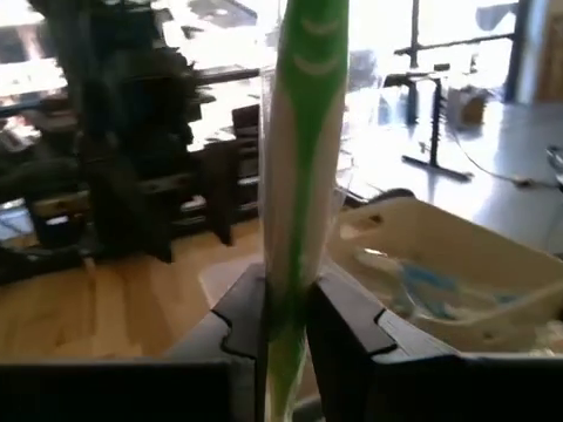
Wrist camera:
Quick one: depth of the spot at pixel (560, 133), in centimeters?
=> 374.6 cm
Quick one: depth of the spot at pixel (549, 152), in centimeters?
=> 313.5 cm
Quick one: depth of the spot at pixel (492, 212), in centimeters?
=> 241.9 cm
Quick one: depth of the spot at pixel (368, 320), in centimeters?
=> 7.1 cm
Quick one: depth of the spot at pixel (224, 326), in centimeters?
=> 6.6 cm
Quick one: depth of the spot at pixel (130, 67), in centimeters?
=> 23.4 cm
